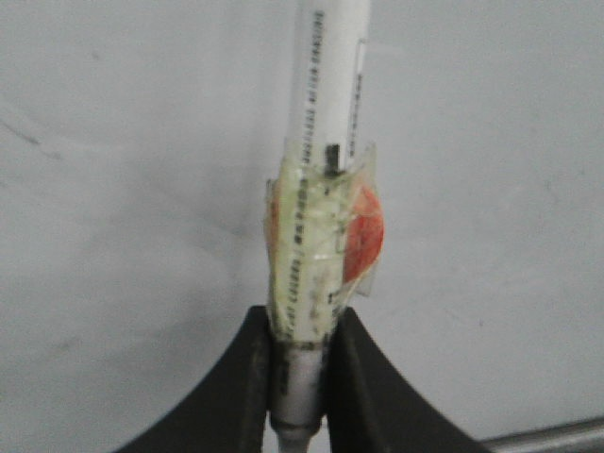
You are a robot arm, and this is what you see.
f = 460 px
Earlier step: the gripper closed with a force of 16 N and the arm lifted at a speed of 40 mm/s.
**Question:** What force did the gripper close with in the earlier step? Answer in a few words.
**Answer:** 16 N

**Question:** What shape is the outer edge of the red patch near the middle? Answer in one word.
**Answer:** Round

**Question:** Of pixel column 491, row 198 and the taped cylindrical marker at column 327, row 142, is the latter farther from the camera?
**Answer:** no

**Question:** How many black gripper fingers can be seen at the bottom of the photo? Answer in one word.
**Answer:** Two

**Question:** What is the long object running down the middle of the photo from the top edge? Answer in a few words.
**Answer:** a white marker wrapped in tape

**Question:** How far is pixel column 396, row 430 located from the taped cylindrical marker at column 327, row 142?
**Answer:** approx. 1.8 inches

